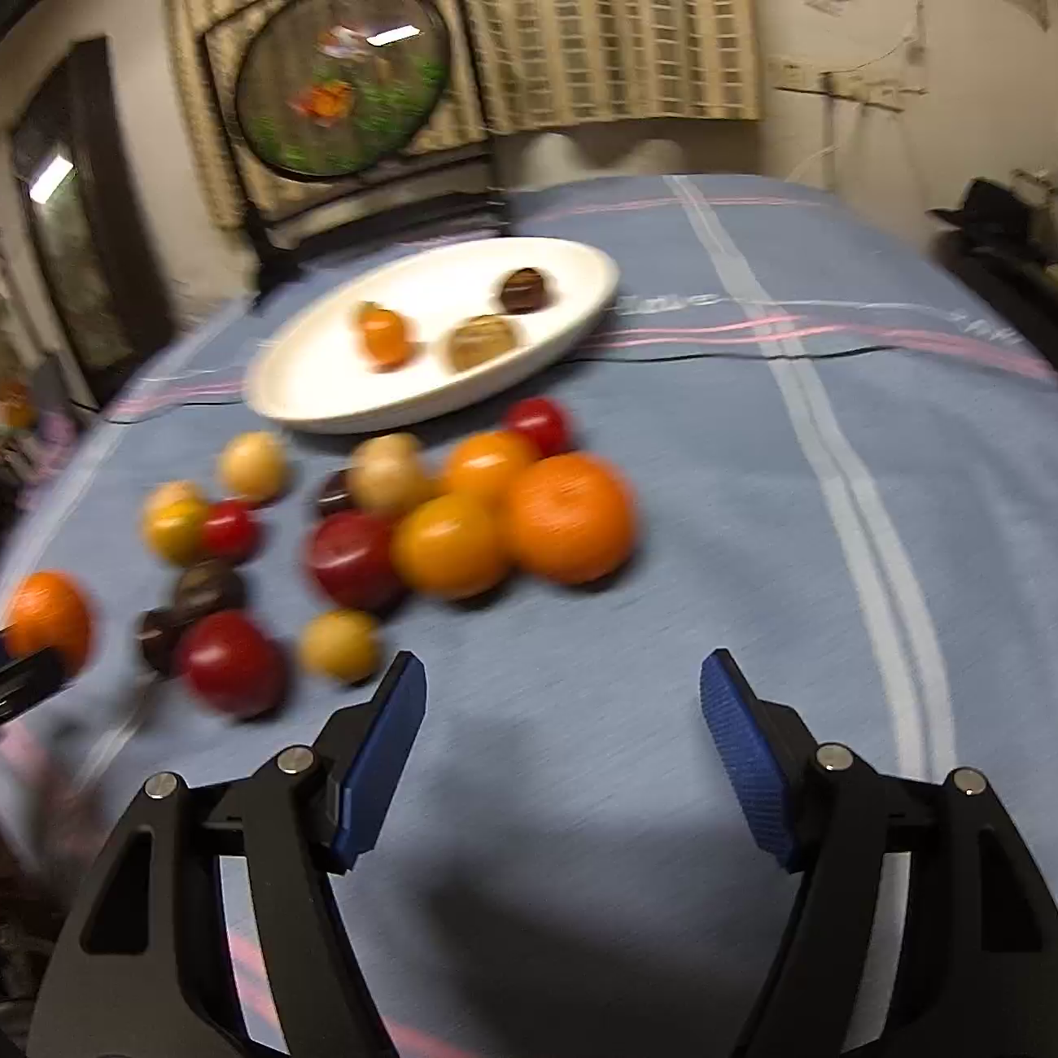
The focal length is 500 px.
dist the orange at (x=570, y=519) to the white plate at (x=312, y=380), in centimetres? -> 26.2 cm
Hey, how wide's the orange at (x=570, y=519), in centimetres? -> 4.2 cm
